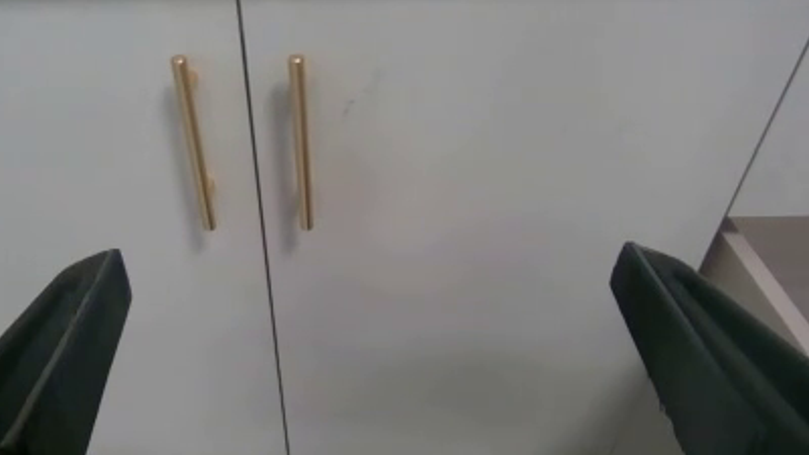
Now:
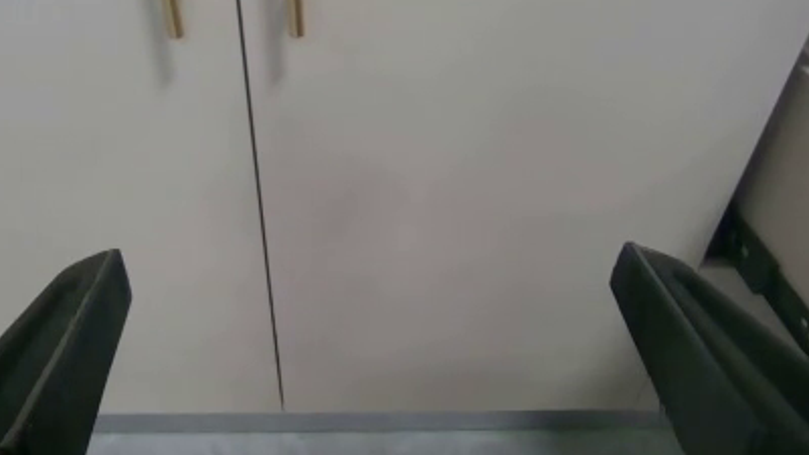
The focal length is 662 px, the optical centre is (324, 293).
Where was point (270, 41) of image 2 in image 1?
[284, 220]
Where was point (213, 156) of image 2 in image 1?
[235, 300]
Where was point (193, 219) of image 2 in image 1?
[217, 344]
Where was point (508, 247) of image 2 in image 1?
[485, 362]
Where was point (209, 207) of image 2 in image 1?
[231, 335]
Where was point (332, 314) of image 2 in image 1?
[335, 411]
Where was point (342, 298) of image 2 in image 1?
[343, 400]
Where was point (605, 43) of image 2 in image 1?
[560, 221]
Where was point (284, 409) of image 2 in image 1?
out of view
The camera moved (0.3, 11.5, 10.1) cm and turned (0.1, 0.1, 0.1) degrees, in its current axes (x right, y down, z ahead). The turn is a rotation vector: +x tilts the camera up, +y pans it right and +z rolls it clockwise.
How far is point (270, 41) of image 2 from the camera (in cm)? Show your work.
In image 1: (284, 220)
Lens distortion: small
Without the rotation = (284, 220) rotated by (-0.1, -0.1, -0.1) degrees = (283, 221)
Shift in y = 221 - 41 = 180 px
Pixels from centre = 221 - 293 = -72 px
Depth = (focal length * move down - pixels from centre * move ahead) / shift = (662 * 11.5 - (-72) * 10.1) / 180 = (7613 - (-727.2)) / 180 = 8340.2 / 180 = 46.3 cm
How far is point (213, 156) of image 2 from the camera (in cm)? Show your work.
In image 1: (235, 300)
Lens distortion: small
Without the rotation = (235, 300) rotated by (-0.1, -0.1, -0.1) degrees = (234, 301)
Shift in y = 301 - 156 = 145 px
Pixels from centre = 301 - 293 = 8 px
Depth = (focal length * move down - pixels from centre * move ahead) / shift = (662 * 11.5 - 8 * 10.1) / 145 = (7613 - 80.8) / 145 = 7532.2 / 145 = 51.9 cm
